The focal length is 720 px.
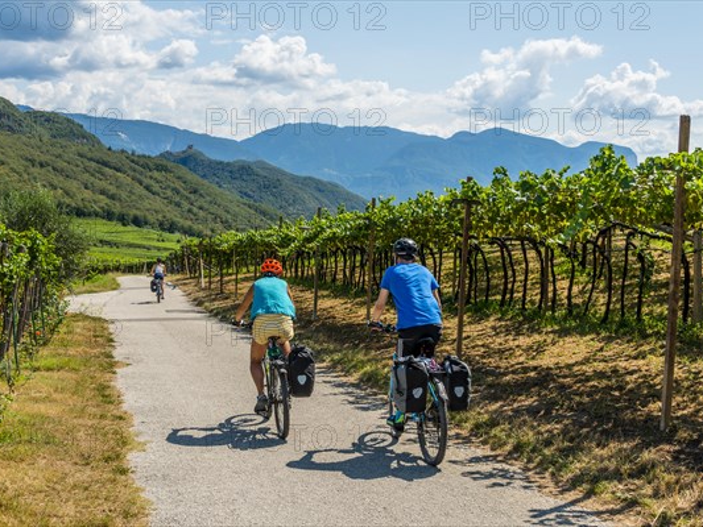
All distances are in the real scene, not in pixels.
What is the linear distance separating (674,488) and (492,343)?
8792mm

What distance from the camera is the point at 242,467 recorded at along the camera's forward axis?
7141mm

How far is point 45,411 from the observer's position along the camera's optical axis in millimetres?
9302

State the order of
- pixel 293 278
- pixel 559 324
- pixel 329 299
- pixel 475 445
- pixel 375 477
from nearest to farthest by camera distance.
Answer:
1. pixel 375 477
2. pixel 475 445
3. pixel 559 324
4. pixel 329 299
5. pixel 293 278

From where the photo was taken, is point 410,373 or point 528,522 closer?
point 528,522

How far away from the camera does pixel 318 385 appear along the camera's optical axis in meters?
12.2

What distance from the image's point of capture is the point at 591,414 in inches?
359

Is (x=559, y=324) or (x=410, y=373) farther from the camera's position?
(x=559, y=324)

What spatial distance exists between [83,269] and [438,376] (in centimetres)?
2912

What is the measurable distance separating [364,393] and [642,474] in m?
5.24

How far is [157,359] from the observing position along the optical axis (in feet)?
51.1

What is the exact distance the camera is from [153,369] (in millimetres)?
14009

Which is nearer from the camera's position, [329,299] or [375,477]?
[375,477]

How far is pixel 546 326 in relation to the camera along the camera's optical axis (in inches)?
625

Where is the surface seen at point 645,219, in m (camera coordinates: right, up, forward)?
(5.26, 0.79, 13.04)

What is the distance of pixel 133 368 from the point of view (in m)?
14.1

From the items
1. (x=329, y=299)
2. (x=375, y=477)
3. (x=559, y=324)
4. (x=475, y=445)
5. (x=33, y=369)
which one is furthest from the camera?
(x=329, y=299)

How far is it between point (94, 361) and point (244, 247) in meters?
30.7

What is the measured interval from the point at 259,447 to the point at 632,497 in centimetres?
385

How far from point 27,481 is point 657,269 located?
1802 cm

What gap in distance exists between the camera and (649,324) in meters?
13.7

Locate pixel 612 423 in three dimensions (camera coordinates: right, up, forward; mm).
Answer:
(3099, -1903, 8644)

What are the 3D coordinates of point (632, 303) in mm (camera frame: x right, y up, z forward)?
(6333, -908, 16431)
